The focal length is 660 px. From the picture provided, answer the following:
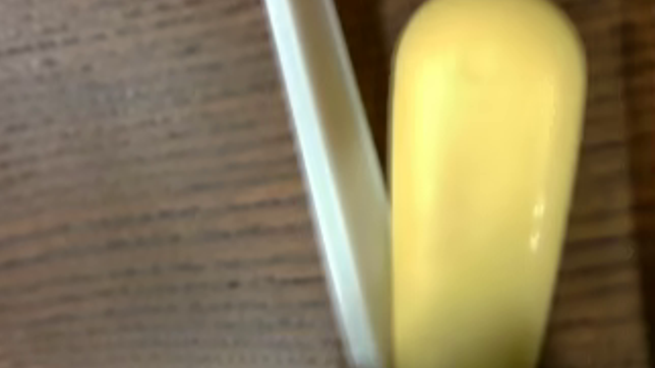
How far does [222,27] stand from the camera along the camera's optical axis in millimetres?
86

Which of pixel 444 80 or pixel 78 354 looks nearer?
pixel 444 80

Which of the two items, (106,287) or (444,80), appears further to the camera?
(106,287)

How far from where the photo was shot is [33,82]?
0.316 feet

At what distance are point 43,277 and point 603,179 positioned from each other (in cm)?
8.3

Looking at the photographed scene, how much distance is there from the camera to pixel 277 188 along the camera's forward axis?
92mm

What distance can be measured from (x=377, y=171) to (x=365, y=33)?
0.058 feet

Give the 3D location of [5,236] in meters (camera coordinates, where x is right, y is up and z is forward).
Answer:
(-0.046, -0.008, 0.107)

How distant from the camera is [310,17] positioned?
3.25 inches

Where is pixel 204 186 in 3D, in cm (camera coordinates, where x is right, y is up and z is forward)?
(-1.6, 0.0, 9.5)

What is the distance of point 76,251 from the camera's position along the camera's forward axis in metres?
0.104

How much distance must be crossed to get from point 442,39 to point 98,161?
52mm

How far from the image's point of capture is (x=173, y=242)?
0.100m

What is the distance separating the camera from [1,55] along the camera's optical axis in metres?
0.096

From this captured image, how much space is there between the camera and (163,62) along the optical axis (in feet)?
0.296

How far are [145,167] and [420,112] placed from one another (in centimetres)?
4.1

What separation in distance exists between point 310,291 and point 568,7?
2.06 inches

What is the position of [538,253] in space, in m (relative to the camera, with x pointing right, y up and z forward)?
(0.026, -0.008, 0.077)

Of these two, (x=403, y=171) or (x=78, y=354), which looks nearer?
(x=403, y=171)

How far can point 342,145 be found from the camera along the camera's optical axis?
3.41 inches

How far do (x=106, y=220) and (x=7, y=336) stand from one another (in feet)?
0.096
